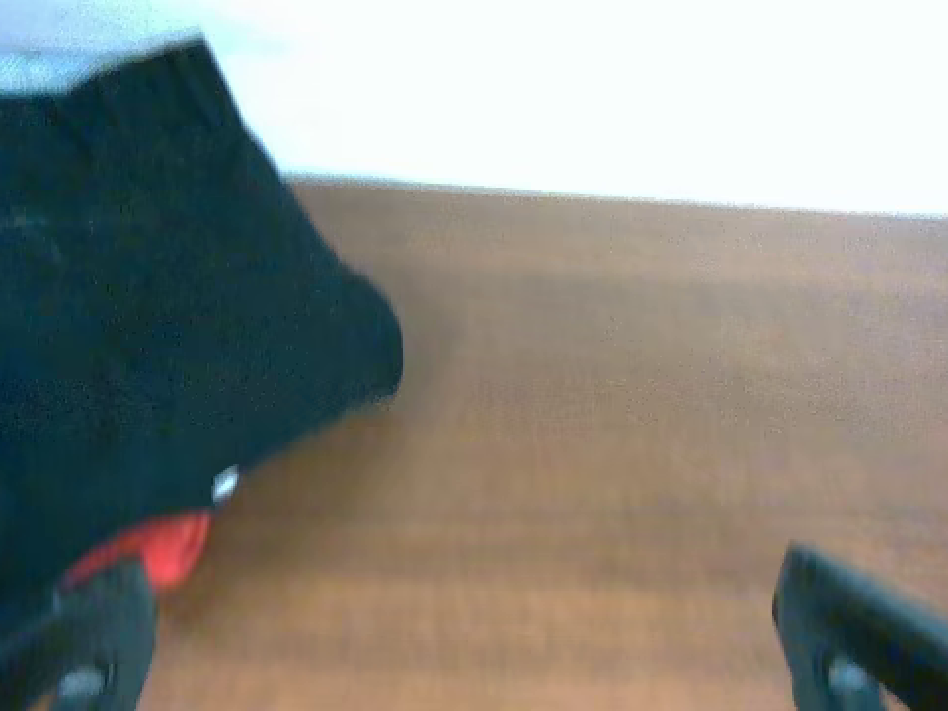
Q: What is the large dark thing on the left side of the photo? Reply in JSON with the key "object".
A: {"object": "dark cloth or garment"}
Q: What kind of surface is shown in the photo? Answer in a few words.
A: A brown, wood-look surface
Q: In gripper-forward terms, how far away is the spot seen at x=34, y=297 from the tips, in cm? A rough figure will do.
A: 16 cm
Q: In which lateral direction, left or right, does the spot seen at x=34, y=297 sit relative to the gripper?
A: Left
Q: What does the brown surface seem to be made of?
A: It seems to be made of wood or a wood-look material.
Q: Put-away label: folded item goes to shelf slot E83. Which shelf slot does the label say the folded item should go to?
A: The label says it should go to shelf slot E83.
